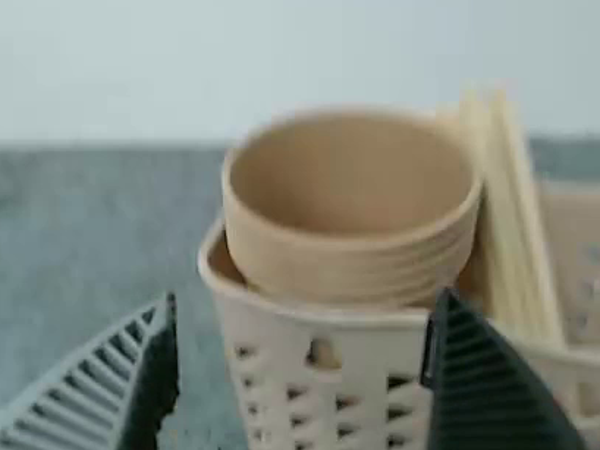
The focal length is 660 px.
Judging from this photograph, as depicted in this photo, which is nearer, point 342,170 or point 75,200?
point 342,170

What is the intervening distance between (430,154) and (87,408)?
0.509ft

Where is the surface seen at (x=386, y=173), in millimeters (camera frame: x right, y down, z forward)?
(30, -18, 231)

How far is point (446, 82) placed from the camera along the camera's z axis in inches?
22.05

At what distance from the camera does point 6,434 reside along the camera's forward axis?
0.088m

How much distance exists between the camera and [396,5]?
0.531m

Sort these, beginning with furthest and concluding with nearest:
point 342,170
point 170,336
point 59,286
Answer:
point 59,286, point 342,170, point 170,336

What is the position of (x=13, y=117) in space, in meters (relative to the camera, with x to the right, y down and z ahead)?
(-0.290, -0.109, 0.650)

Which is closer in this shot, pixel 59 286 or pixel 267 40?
pixel 59 286

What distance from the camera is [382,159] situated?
0.752ft

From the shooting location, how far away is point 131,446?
0.092 meters

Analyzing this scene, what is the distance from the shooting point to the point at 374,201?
23.5 centimetres

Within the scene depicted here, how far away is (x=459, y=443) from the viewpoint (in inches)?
3.52

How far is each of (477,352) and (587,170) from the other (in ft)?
1.540

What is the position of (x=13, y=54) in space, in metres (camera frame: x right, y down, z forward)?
(-0.275, -0.164, 0.615)

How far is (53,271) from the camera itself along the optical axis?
42.6 cm

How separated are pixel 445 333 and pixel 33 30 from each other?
1.947 ft

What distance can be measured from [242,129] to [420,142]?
16.05 inches

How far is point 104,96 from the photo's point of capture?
24.58 inches

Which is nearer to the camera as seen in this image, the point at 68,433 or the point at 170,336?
the point at 68,433

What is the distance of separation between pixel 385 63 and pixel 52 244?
30.6cm

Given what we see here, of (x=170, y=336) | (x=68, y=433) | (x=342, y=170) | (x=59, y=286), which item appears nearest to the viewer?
(x=68, y=433)

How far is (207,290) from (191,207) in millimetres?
92
